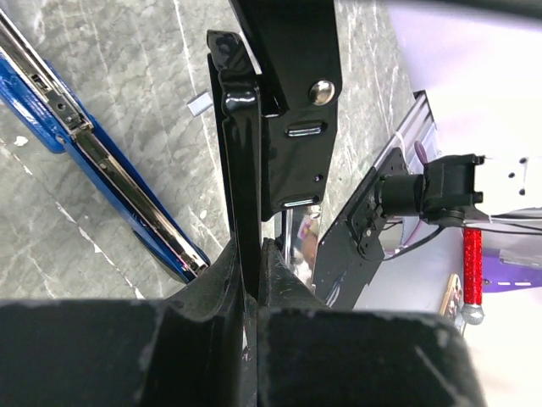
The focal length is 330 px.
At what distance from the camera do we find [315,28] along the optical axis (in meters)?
0.070

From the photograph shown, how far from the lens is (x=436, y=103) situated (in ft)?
2.194

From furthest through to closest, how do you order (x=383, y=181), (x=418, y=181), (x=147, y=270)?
(x=383, y=181)
(x=418, y=181)
(x=147, y=270)

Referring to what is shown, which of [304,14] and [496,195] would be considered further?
[496,195]

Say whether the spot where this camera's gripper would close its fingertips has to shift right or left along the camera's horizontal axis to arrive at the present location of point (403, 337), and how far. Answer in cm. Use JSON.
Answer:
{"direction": "right", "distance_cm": 1.9}

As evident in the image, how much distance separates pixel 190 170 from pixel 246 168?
0.220 meters

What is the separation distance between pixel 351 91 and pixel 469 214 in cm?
22.9

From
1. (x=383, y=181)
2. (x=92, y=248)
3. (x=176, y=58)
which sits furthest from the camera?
(x=383, y=181)

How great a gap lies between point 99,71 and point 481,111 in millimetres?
671

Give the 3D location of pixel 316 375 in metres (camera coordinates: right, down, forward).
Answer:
(0.004, 0.015, 0.030)

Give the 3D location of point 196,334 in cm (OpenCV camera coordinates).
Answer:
(-1.0, 1.7, 4.3)

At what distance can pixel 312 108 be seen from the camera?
8.2 cm

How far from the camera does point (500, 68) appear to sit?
57.4 centimetres

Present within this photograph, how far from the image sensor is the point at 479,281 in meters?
0.795

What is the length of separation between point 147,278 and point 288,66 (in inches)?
9.11

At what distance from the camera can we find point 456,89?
633 millimetres

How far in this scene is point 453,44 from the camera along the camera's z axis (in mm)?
588

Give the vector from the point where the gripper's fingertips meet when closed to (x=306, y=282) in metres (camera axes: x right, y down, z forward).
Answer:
(0.023, 0.017, 0.002)

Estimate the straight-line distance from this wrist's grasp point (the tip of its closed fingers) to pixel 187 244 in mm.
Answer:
122

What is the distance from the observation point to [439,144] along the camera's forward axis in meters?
0.722

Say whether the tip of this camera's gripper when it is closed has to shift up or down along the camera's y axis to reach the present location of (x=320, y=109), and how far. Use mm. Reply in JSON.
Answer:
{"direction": "up", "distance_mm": 42}

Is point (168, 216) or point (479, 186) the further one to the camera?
point (479, 186)

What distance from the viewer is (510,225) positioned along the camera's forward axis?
62.7 centimetres

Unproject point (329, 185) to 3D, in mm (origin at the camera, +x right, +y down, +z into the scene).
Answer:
(79, -27, 435)

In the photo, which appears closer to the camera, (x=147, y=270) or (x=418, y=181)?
(x=147, y=270)

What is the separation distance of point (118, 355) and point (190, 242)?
0.233 m
